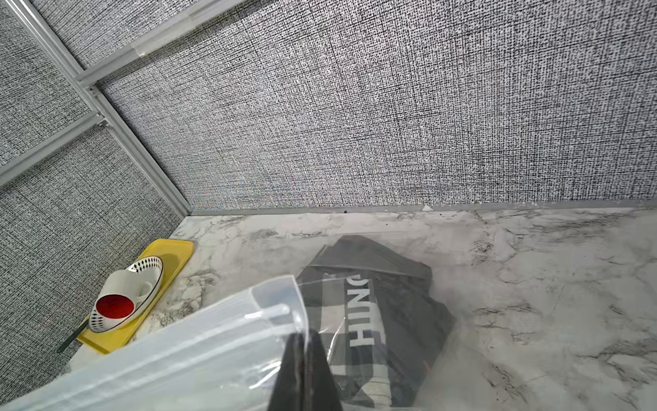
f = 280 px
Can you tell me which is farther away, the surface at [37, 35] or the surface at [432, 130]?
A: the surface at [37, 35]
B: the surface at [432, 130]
A
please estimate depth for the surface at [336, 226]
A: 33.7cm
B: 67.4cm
B
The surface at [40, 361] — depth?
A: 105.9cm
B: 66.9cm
B
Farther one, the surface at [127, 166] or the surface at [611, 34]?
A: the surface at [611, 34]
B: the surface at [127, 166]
B
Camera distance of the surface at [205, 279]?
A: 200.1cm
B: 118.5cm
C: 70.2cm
C
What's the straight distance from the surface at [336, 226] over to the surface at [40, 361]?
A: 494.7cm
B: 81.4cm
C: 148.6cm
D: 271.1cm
B
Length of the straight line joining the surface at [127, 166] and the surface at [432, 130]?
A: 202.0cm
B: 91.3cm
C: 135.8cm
B
